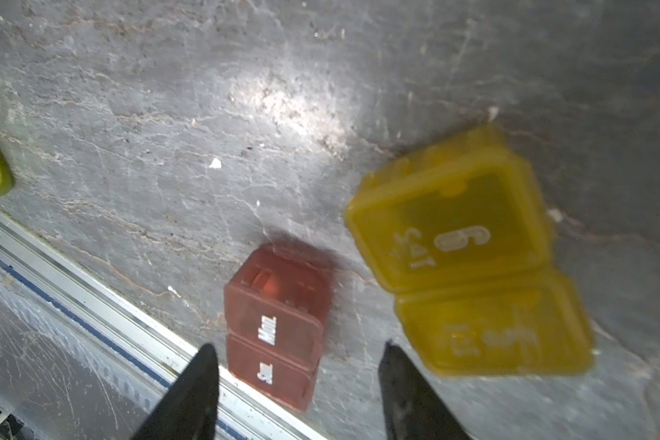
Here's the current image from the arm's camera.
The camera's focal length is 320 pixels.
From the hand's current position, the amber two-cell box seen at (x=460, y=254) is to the right.
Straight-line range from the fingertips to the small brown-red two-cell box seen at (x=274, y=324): three centimetres.
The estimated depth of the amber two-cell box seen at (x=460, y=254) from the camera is eight centimetres.
